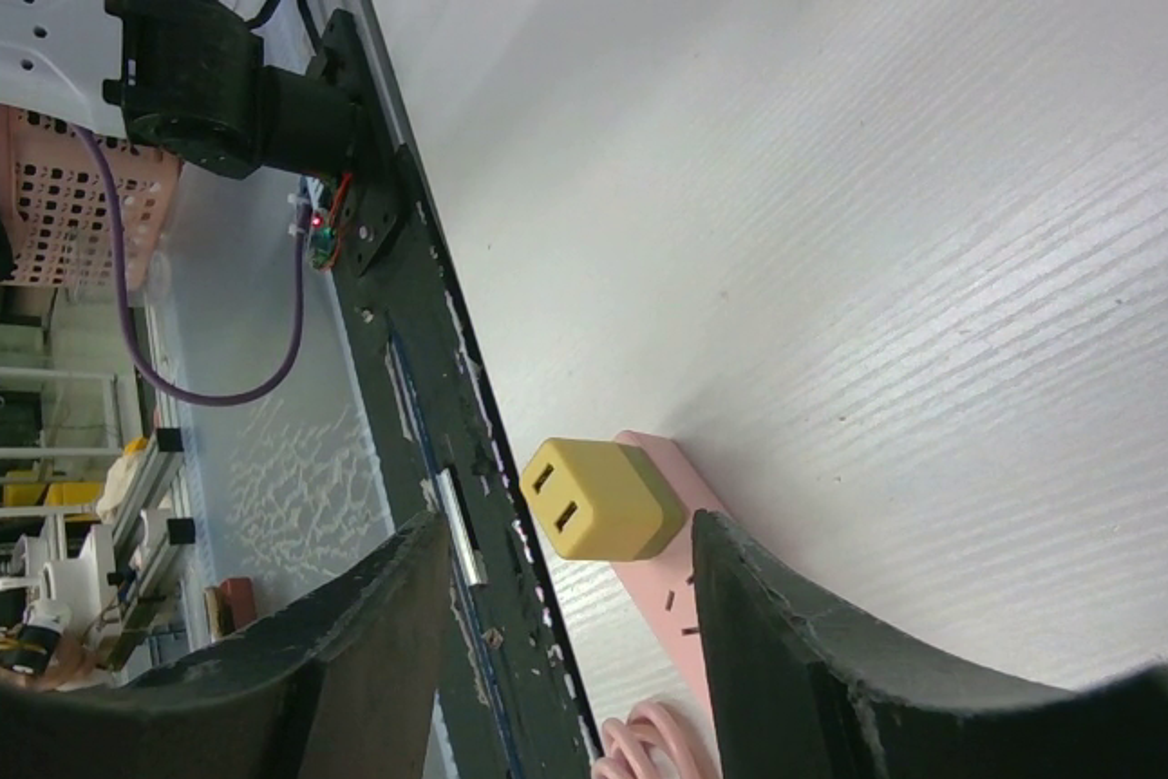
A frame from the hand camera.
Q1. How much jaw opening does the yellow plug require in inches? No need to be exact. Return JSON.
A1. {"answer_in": 2}

